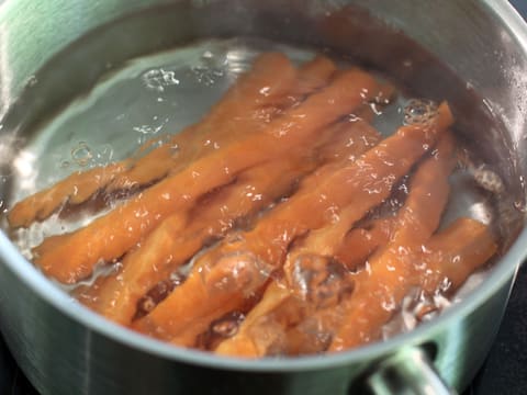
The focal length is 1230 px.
Tell me how far it is between pixel (473, 71) and the carrot near (199, 181). Give it in metres. -> 0.117 m
Tell me how far it is between pixel (116, 68) and pixel (154, 132). Give it in metres. -> 0.038 m
the carrot near (199, 181) or pixel (116, 68) nearer to camera -> The carrot near (199, 181)
the depth at pixel (154, 132) (metres)? -> 0.446 m
From the camera, how far is pixel (456, 69) (metres)? -> 0.461 m
Looking at this photo, what's the depth of pixel (473, 71) (metres)? -> 0.453 m
